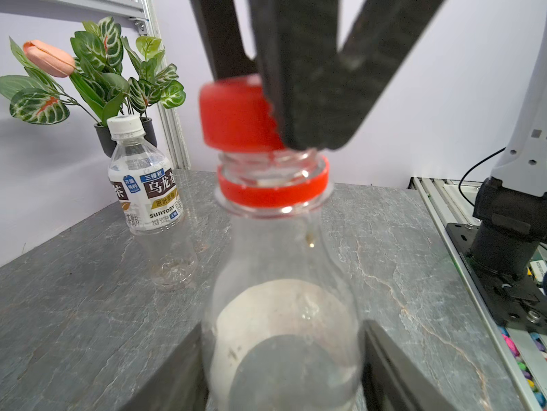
**Verify: point x=471, y=78 has smaller depth from the camera than point x=436, y=162.**
yes

**Would point x=78, y=239 be more than 220 mm from the camera in this shot?**
yes

**please estimate depth for point x=337, y=231
In mm, please. A rough figure will do.**
420

**Point x=64, y=99: less than 300 mm from camera?**
no

**How far from the camera would you say point x=470, y=368 is in mm? A rough figure will do.**
222

**Distance from camera to point x=19, y=39: does it exceed 900 mm?**
no

**Please estimate how far point x=19, y=39 lies from point x=436, y=162. In mm, please. A rough figure will do.**
893

